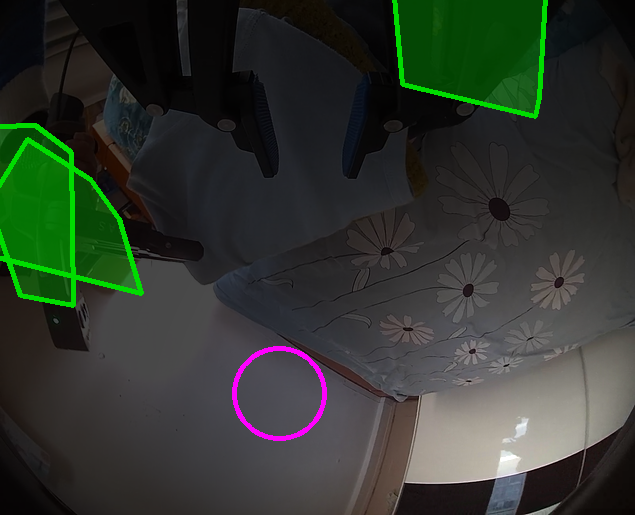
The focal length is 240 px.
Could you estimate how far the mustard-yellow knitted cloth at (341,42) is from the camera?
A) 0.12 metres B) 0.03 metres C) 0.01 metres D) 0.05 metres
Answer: A
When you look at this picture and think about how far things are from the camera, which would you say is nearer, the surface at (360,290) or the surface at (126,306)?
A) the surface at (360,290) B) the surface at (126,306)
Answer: A
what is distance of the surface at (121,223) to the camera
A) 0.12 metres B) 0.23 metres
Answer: A
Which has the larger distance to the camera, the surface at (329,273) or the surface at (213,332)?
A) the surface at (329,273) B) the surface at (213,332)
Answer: B
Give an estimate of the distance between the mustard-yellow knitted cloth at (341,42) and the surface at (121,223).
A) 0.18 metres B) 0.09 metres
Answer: A
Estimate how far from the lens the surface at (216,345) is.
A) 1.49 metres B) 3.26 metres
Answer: A
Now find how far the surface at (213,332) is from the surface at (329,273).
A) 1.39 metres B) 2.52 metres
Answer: A
